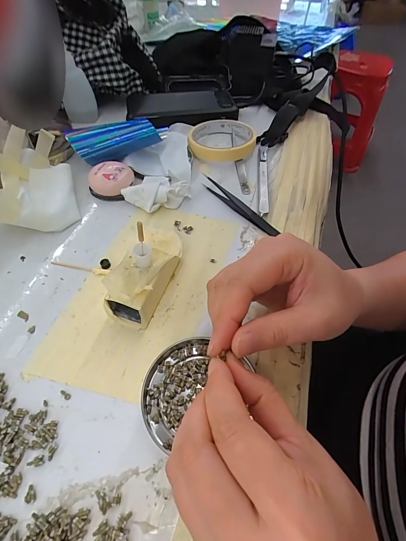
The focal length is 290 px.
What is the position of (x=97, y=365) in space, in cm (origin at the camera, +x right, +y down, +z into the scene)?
(-7.8, 7.1, 21.6)

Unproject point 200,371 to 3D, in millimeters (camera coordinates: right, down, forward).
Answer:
(-2, 73, 210)

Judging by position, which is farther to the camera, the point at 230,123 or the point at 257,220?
the point at 230,123

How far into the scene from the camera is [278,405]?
0.15 meters

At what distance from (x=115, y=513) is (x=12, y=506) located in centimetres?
5.9

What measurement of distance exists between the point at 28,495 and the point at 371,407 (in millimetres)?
307

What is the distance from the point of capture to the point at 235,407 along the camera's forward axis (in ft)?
0.42

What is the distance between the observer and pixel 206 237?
0.972 ft

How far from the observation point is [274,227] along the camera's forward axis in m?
0.30

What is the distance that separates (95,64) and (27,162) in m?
0.20

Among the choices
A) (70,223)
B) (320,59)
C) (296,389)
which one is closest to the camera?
(296,389)

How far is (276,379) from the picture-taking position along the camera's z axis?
8.35 inches

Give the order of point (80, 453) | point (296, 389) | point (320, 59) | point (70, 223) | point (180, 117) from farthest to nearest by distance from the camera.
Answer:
1. point (320, 59)
2. point (180, 117)
3. point (70, 223)
4. point (296, 389)
5. point (80, 453)

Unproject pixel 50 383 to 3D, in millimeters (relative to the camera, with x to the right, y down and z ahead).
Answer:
(-108, 80, 207)

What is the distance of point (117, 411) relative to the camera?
0.20 m

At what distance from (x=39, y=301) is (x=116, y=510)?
0.16 meters

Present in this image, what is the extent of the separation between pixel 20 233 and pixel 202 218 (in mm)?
183

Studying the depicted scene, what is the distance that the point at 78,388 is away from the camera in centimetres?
20.6

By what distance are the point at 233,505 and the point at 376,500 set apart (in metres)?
0.23

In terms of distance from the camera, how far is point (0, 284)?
25.6cm

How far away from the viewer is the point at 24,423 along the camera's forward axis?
7.47 inches

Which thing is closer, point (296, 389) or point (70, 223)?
point (296, 389)

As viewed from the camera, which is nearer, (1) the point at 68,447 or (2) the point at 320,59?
(1) the point at 68,447
